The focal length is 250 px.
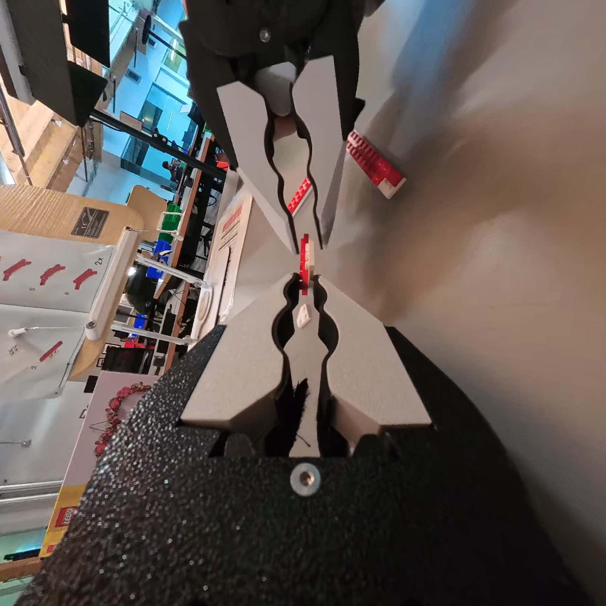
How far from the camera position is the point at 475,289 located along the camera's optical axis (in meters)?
0.119

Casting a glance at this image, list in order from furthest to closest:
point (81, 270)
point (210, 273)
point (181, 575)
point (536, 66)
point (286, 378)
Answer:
1. point (210, 273)
2. point (81, 270)
3. point (536, 66)
4. point (286, 378)
5. point (181, 575)

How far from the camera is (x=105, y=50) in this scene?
58.3 cm

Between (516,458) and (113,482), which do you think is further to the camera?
(516,458)

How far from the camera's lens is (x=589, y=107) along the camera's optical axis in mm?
102

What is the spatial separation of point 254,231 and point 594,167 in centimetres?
36.6

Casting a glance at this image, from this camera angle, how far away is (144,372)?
2.338 m

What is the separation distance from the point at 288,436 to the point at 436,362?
13.1 centimetres

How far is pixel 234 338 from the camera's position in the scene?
90 mm

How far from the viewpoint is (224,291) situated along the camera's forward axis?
0.455 m

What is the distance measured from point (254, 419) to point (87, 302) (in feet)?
1.480

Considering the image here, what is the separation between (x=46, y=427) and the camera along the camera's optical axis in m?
4.920

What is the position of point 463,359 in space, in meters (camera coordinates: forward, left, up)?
(0.115, -0.073, -0.025)

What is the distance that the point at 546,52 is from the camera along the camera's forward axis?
0.120m

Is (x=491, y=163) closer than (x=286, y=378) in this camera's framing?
No

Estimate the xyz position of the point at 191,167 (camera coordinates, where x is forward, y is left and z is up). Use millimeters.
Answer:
(4898, 2156, 2606)

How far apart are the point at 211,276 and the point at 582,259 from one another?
55.1 cm

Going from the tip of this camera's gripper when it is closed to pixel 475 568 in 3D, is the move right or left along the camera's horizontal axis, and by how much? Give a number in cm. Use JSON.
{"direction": "right", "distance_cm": 2.7}

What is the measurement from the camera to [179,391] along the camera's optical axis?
0.232 feet

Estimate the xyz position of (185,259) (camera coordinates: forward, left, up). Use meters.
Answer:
(1.804, 0.834, 0.310)

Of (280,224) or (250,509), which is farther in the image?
(280,224)

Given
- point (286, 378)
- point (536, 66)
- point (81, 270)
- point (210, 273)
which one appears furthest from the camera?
point (210, 273)

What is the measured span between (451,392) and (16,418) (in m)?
7.397

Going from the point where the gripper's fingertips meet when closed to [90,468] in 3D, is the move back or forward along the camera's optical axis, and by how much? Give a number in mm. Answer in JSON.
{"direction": "forward", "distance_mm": 184}

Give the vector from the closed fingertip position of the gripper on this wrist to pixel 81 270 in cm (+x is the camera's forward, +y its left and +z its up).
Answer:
(25.3, 35.4, 3.6)

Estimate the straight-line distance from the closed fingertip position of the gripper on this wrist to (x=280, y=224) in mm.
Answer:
41

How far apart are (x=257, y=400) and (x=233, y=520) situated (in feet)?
0.087
